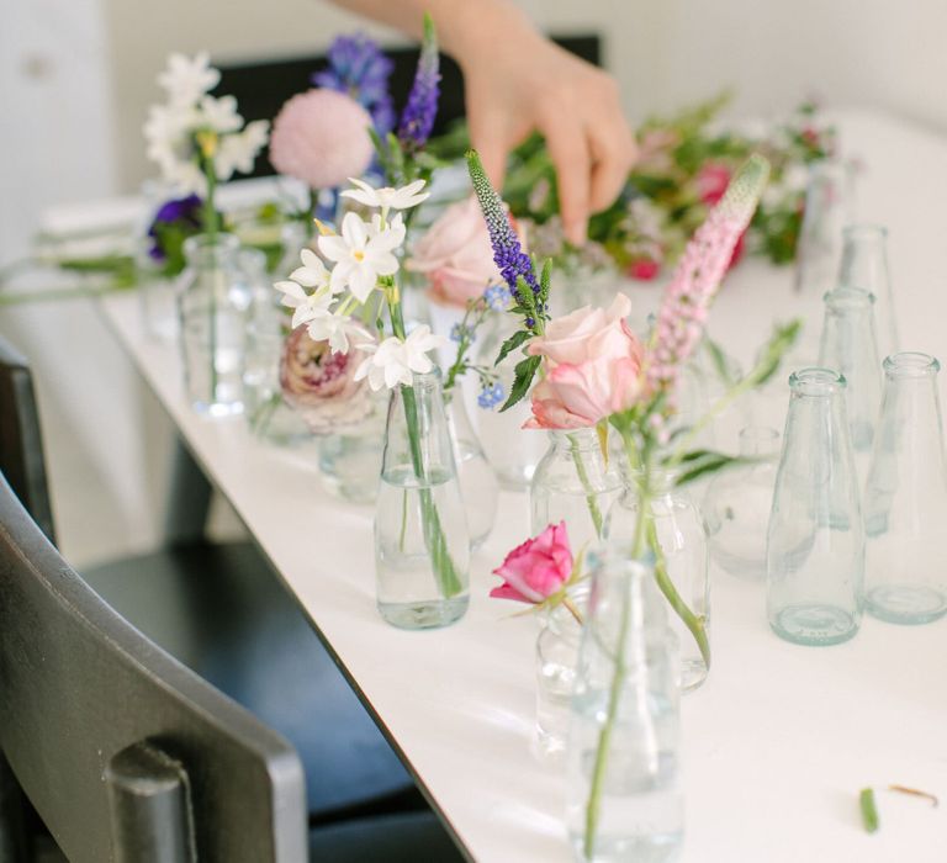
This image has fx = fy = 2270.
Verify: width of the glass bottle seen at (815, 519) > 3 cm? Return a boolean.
true
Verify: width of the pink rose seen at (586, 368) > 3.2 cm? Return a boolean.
true
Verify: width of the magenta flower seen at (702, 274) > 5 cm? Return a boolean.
false
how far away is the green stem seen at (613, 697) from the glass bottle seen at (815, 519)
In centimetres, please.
26.6 cm
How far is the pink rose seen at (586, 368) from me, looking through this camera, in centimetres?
110.5 cm
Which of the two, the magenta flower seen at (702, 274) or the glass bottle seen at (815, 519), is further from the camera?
the glass bottle
